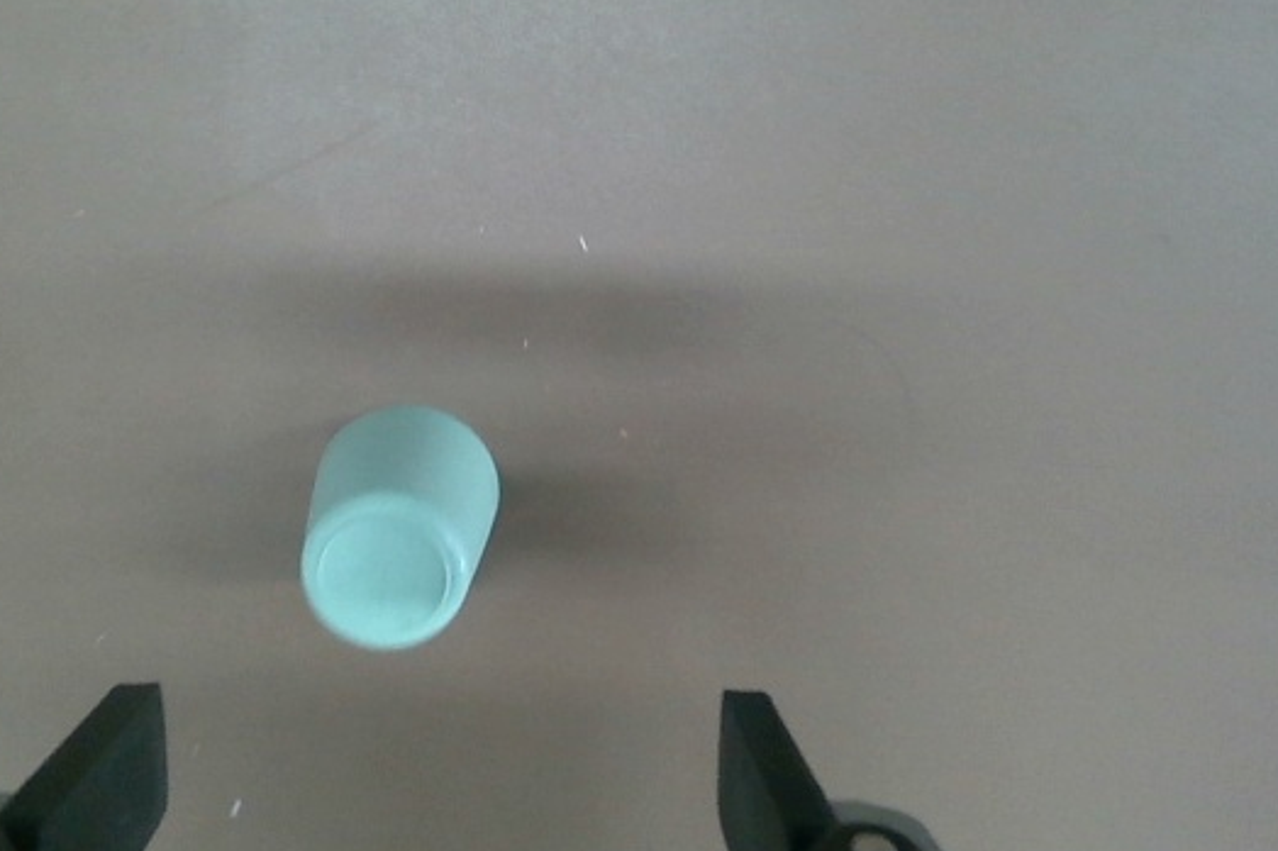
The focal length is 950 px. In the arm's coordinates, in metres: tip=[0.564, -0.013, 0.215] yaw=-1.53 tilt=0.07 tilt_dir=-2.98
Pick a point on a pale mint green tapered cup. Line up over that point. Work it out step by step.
Pale mint green tapered cup: pixel (403, 505)
Where the gripper would land: (479, 411)
Offset right in the picture ≈ -0.023 m
Offset up in the picture ≈ -0.012 m
Picture right, in the arm's axes = (cos(yaw), sin(yaw)) = (cos(-1.53), sin(-1.53)) = (0.041, -0.999)
Picture up, in the arm's axes = (-sin(yaw), cos(yaw)) = (0.999, 0.041)
Move = offset right × picture right + offset up × picture up = -0.023 × (0.041, -0.999) + (-0.012) × (0.999, 0.041) = (-0.013, 0.022) m
Goal = tip + move = (0.564, -0.013) + (-0.013, 0.022) = (0.551, 0.009) m
Length of the move = √((-0.013)² + 0.022²) = 0.026 m
Lined up to begin with (within 0.02 m)? 0.026 ≥ 0.02, so no
